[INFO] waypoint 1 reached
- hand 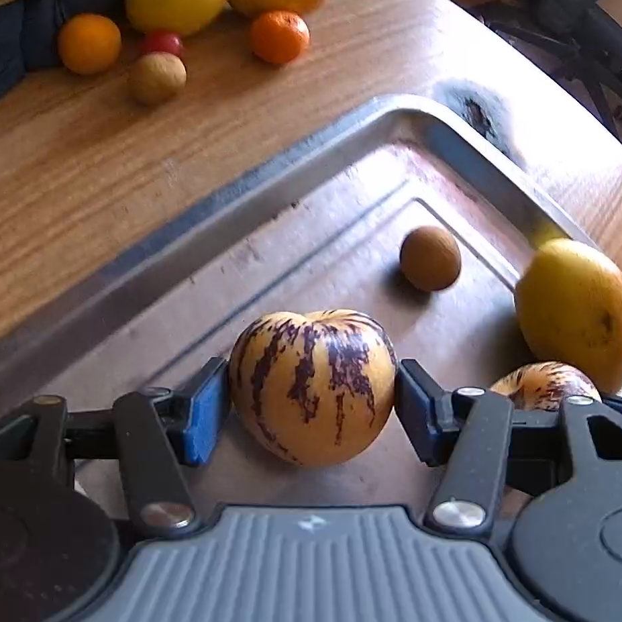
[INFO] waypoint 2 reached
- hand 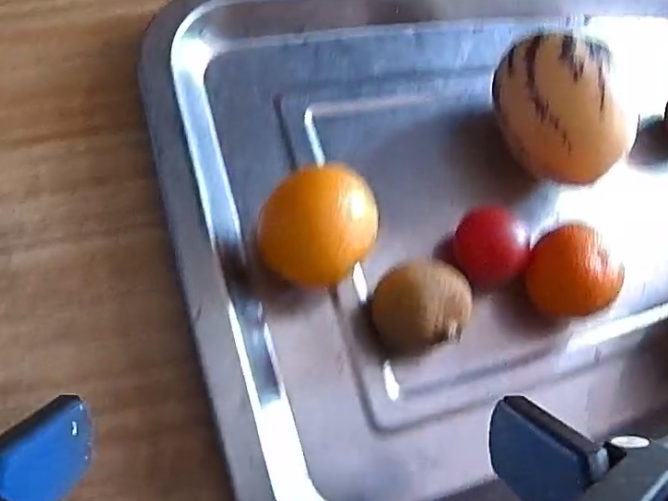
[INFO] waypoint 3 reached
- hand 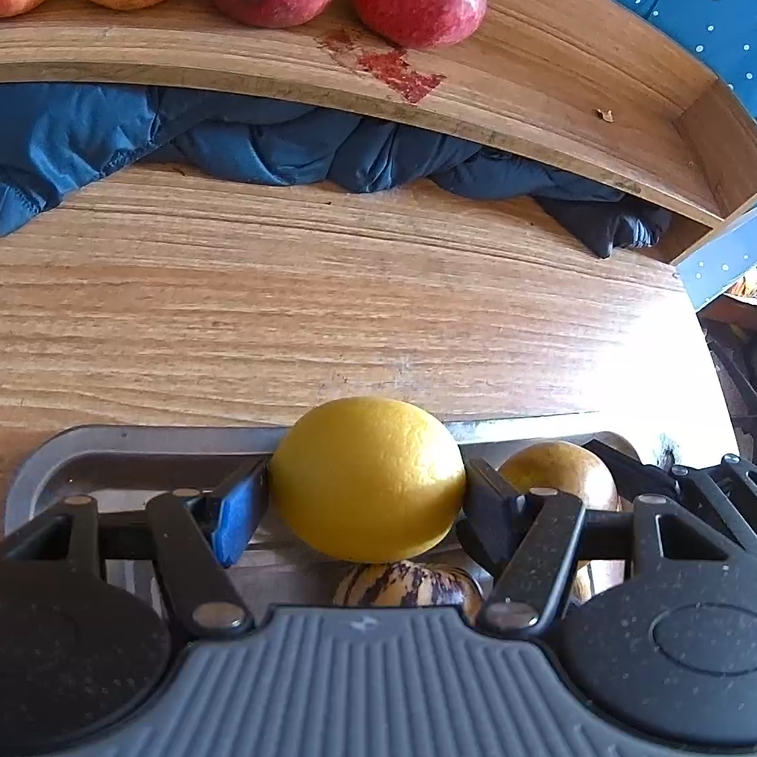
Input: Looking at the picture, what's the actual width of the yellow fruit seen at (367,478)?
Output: About 2.2in.
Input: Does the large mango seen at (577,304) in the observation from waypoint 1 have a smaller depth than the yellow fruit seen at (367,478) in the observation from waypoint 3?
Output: No.
